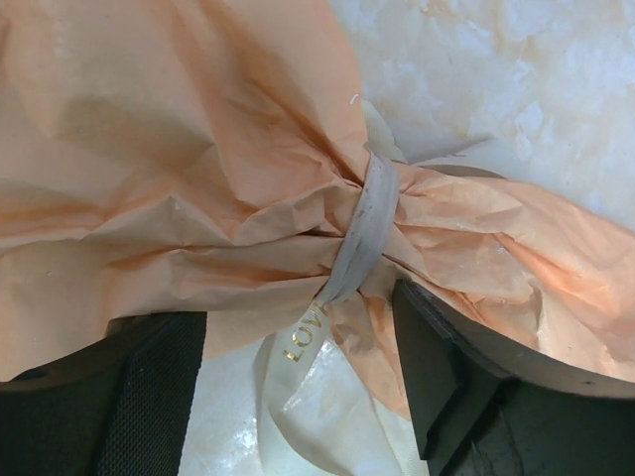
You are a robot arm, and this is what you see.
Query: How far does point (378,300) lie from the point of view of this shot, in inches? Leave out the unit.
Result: 5.9
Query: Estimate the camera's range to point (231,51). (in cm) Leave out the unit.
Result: 12.2
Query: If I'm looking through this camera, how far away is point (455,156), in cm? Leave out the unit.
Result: 21.4
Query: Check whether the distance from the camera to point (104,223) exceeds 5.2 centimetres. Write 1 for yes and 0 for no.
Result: 1
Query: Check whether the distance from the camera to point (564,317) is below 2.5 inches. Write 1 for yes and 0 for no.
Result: 0
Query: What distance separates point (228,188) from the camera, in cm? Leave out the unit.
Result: 11.8
